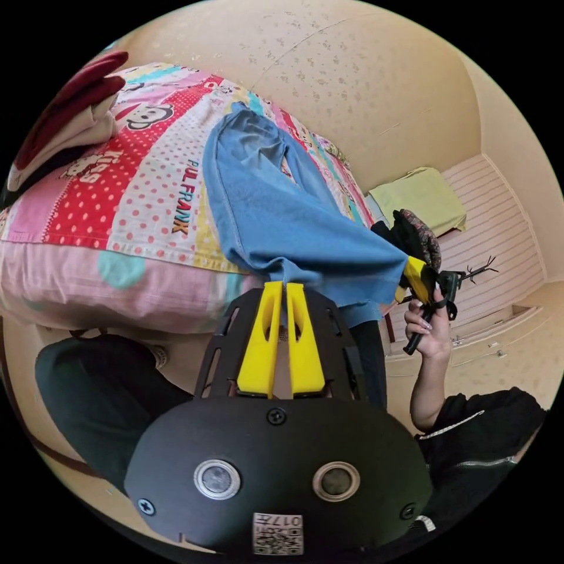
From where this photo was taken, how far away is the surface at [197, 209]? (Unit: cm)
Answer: That's 26.1 centimetres.
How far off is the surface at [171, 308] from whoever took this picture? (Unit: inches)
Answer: It's roughly 9.4 inches from the lens.
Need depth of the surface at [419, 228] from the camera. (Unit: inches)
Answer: It's roughly 28.1 inches from the lens.
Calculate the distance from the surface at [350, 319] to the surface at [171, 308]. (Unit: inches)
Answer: I'd say 24.3 inches.
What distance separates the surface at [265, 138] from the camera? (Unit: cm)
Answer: About 54.0 centimetres.
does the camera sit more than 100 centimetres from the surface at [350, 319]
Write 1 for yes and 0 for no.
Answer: 0
